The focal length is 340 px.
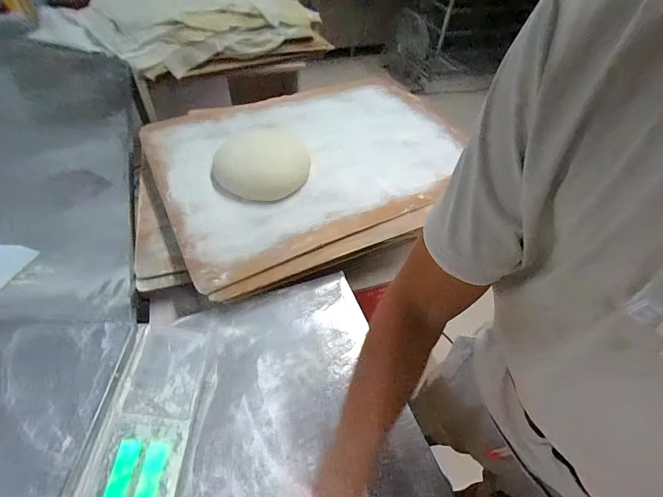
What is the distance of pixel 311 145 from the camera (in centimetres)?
91.1

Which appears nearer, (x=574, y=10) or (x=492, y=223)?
(x=574, y=10)

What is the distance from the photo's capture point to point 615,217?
0.203 m

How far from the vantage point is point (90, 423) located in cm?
41.2

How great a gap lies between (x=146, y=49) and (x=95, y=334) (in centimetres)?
146.4

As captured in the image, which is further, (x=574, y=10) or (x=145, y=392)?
(x=145, y=392)

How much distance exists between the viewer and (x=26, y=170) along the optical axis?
911mm

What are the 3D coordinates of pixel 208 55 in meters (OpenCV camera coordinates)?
(-0.555, -0.874, 1.527)

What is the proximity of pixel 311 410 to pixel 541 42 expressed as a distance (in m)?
0.530

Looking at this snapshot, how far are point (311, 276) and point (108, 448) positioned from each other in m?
0.417

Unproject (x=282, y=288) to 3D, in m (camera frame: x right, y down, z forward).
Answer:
(-0.099, 0.080, 0.681)

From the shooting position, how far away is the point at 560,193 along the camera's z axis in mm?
229

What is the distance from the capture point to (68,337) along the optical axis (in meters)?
0.479

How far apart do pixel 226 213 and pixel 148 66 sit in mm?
1168

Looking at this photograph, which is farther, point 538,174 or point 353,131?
point 353,131

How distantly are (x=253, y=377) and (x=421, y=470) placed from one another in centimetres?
29.3

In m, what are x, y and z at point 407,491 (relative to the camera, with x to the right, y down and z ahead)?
(0.108, 0.346, 0.481)

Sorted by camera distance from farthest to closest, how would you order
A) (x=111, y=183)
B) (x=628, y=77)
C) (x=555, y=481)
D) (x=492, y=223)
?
(x=111, y=183), (x=555, y=481), (x=492, y=223), (x=628, y=77)

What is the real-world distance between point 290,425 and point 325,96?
3.211 feet

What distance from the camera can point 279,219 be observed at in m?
0.744

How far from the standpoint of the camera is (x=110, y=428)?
0.428m

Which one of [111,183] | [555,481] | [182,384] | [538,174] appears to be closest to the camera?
[538,174]

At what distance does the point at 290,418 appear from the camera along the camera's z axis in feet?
1.731
